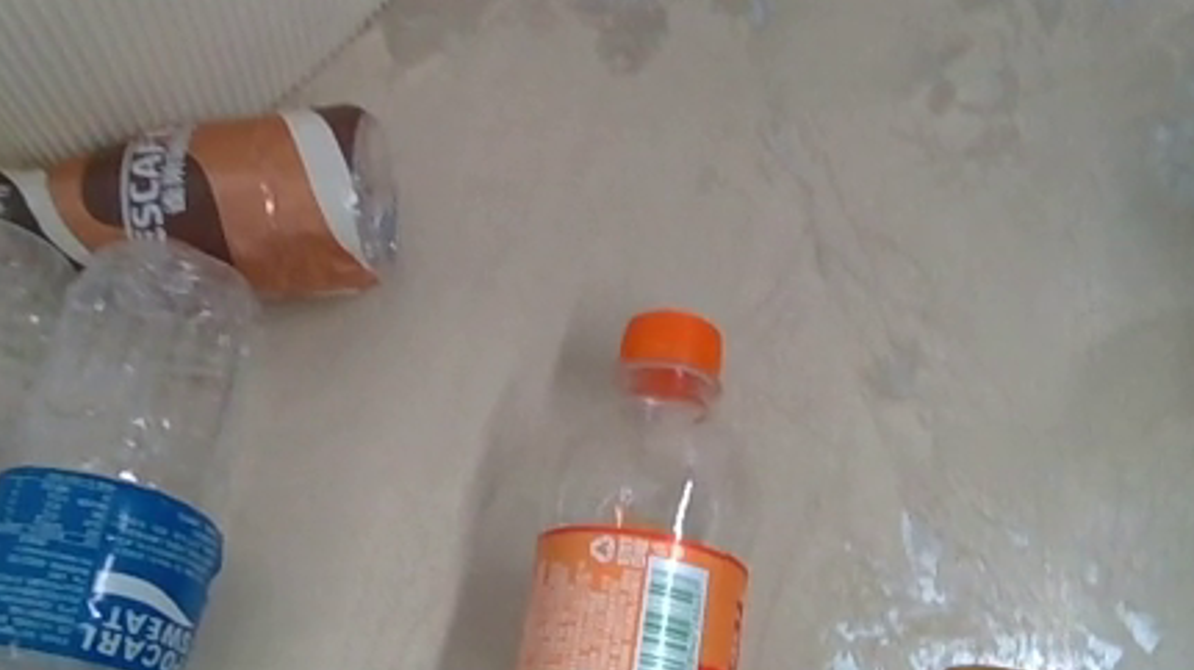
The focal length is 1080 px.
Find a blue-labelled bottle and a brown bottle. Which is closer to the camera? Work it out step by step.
Blue-labelled bottle: at (101, 502), depth ≈ 28.0 cm
Brown bottle: at (211, 203), depth ≈ 32.7 cm
Depths: 28.0 < 32.7
Closer: blue-labelled bottle
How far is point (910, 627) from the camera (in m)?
0.32
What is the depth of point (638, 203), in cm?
38.7
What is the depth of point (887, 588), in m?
0.32
